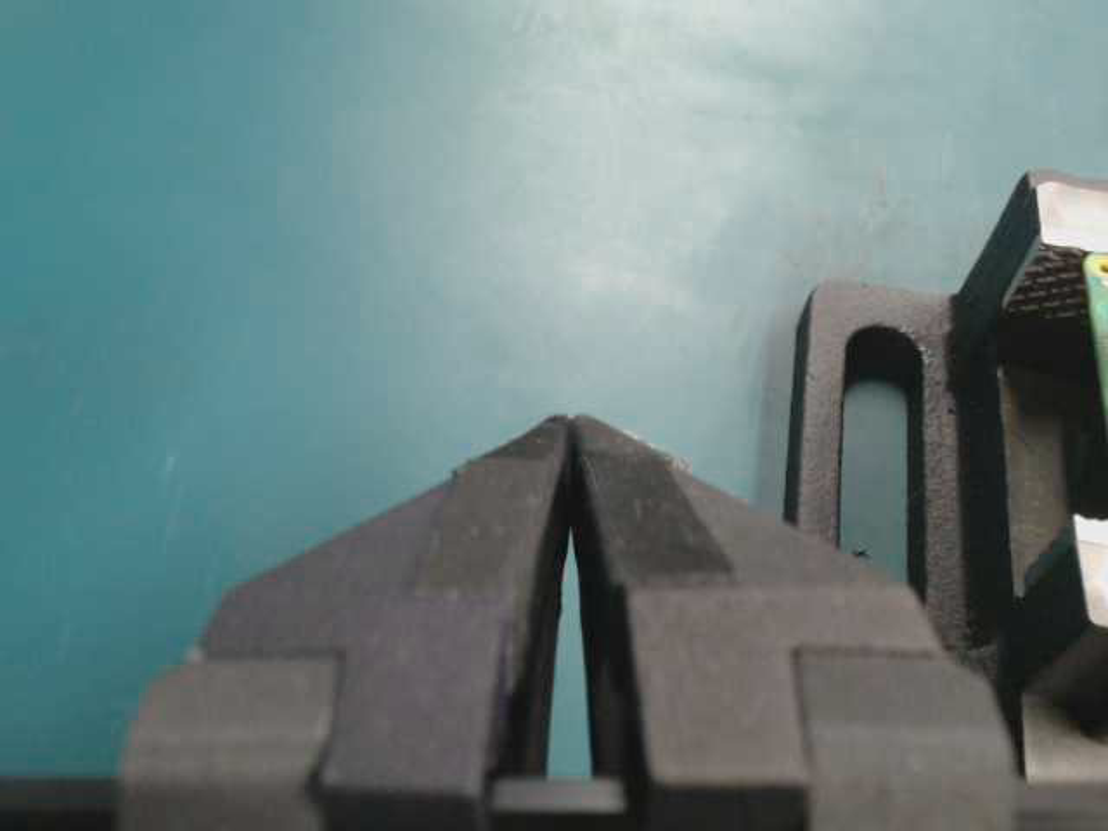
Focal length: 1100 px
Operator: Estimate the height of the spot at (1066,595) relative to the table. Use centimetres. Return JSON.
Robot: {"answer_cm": 5.1}
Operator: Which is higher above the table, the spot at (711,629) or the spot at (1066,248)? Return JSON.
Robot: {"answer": "spot at (711,629)"}
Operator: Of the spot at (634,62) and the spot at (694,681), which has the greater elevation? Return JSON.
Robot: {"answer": "spot at (694,681)"}
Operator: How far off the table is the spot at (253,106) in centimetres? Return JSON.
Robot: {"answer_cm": 0.0}
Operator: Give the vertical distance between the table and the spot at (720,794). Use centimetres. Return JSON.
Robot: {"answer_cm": 13.7}
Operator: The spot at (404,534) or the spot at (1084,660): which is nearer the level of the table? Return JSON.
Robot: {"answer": "spot at (1084,660)"}
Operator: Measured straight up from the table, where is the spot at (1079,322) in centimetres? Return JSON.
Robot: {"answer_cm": 4.3}
